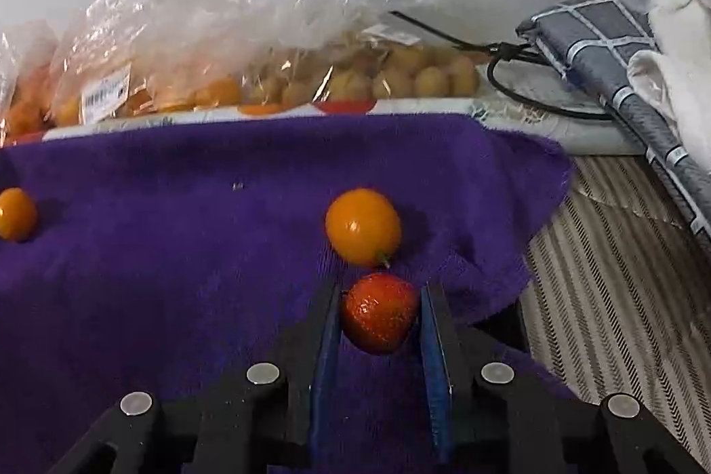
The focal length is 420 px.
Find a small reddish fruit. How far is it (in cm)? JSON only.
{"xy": [379, 313], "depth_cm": 10.4}
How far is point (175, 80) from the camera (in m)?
0.261
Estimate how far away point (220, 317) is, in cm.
16.0
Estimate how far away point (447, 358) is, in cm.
8.3
